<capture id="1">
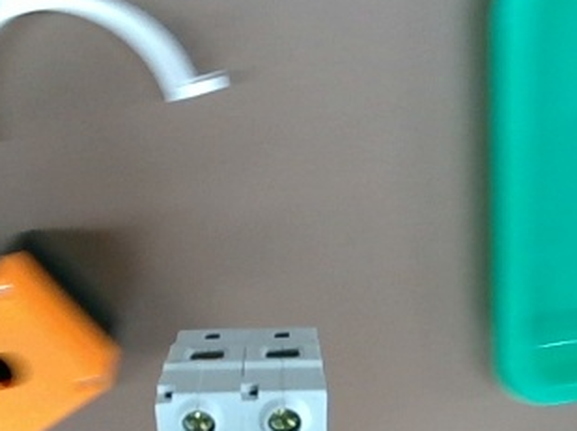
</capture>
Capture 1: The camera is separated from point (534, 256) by 420 mm.
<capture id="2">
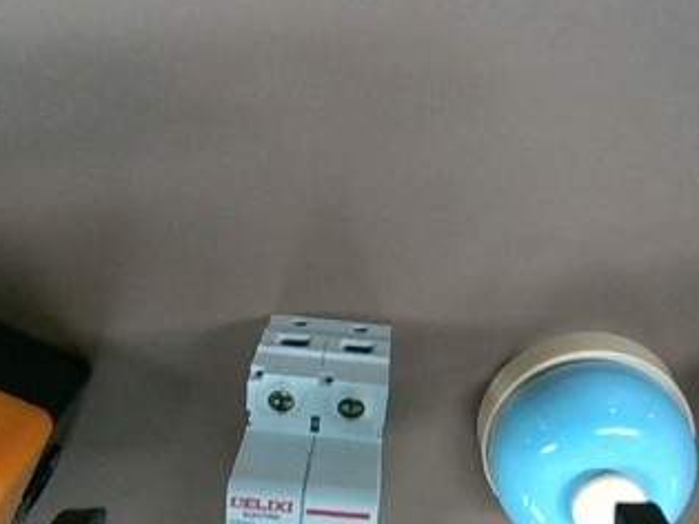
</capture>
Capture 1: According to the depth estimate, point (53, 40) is 359 mm from the camera.
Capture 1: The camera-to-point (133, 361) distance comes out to 427 mm.
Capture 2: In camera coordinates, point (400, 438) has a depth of 271 mm.
